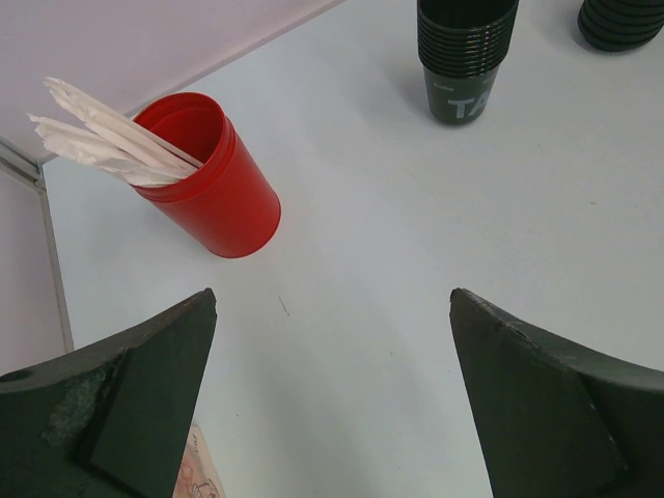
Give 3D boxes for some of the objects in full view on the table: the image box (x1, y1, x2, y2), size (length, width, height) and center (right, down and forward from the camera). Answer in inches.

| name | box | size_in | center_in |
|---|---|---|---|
| red plastic cup | [134, 92, 281, 258] | [4.4, 3.5, 6.0] | [-4.6, -2.8, 16.9] |

